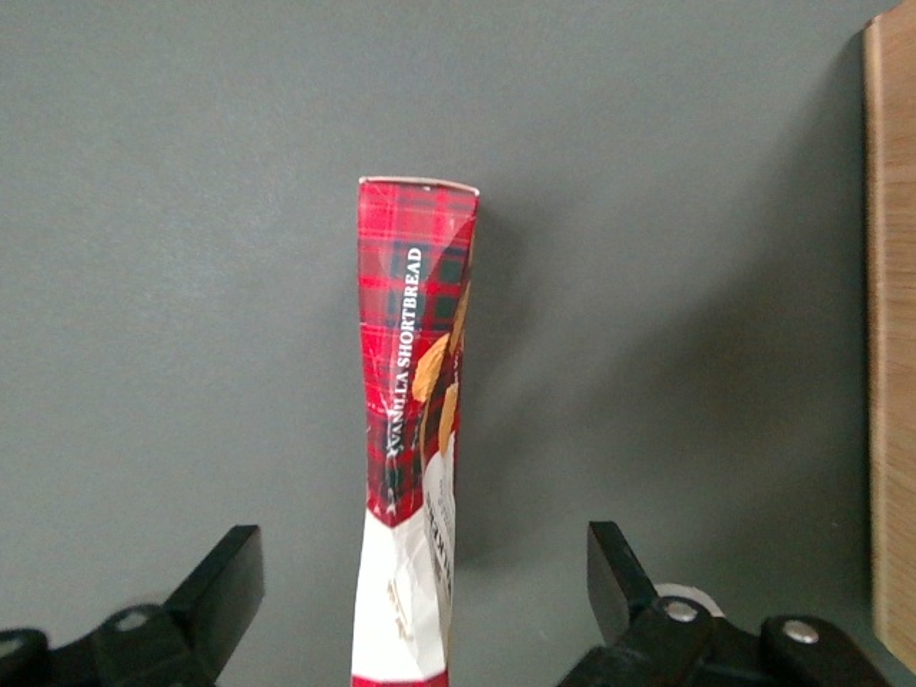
Where in the image can you see the plaid box? -> [417, 387]
